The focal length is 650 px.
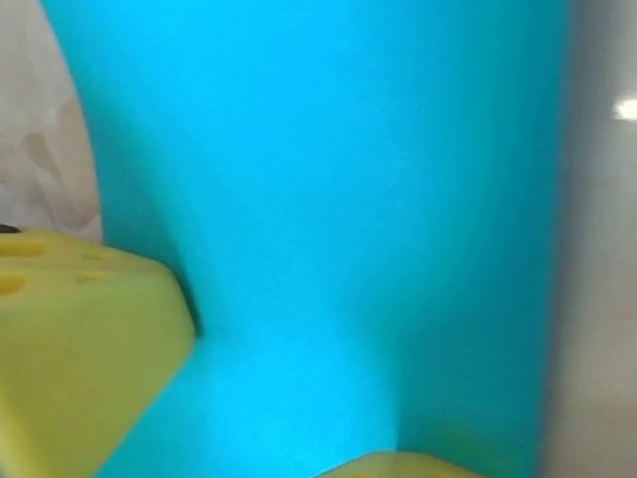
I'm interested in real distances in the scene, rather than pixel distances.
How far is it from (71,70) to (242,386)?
0.226ft

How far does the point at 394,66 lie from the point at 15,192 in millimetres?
111

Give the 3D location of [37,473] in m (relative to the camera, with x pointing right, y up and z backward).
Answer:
(-0.036, -0.030, -0.087)

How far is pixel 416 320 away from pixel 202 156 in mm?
45

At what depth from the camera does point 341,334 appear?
0.093 m

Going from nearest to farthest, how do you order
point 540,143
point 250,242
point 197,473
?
point 540,143
point 250,242
point 197,473

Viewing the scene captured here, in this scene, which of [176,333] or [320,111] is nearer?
[320,111]

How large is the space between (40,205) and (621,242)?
0.125m

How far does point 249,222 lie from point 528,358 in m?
0.047

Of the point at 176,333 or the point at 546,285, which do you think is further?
the point at 176,333

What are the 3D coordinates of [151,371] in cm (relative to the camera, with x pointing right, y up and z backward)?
(-2.6, -2.1, -10.9)

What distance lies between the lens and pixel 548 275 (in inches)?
2.84

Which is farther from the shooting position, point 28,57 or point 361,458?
point 28,57

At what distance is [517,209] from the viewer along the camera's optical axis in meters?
0.071

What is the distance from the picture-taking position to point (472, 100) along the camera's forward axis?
0.071m

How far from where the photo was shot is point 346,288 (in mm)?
90

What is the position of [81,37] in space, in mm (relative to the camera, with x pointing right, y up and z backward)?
(-43, 37, -125)

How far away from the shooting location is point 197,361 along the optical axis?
0.119 meters

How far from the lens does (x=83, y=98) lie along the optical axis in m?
0.130

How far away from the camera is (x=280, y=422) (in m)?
0.106

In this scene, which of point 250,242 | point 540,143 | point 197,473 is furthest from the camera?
point 197,473

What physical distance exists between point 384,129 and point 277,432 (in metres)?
0.054

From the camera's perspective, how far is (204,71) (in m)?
0.101
